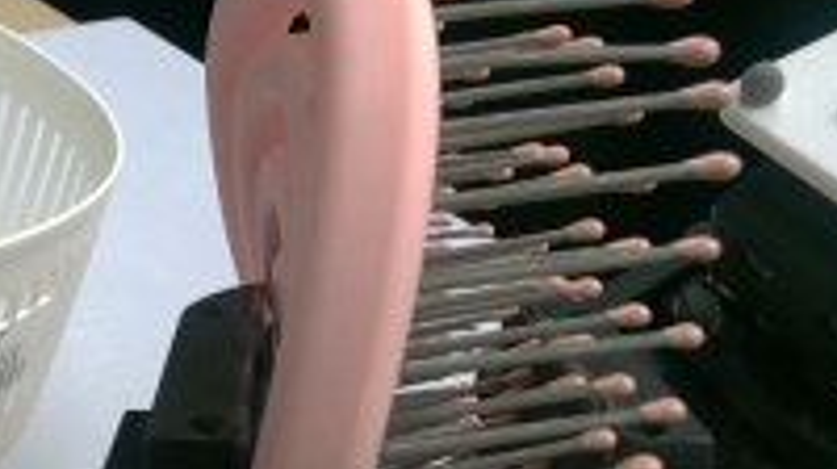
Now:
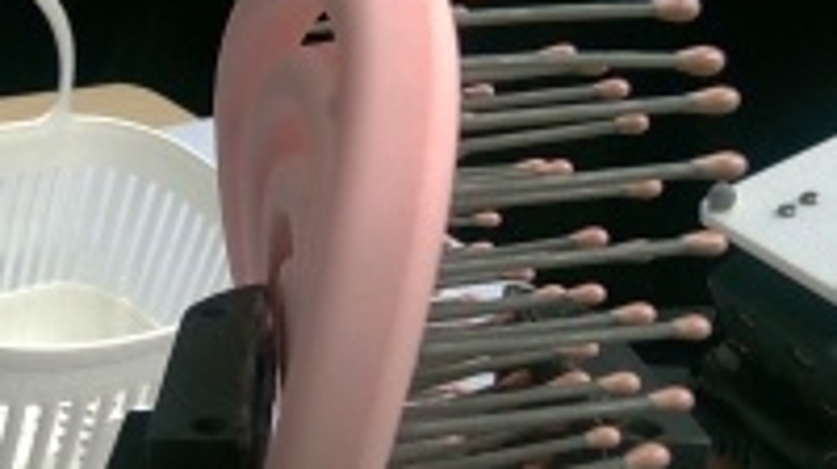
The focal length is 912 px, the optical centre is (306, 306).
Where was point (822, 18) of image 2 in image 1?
out of view
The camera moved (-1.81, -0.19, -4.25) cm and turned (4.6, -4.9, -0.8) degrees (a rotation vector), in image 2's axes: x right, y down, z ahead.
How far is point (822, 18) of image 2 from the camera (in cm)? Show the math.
Match in image 1: out of view, so can't triangulate
Depth by eye ≈ 113.6 cm
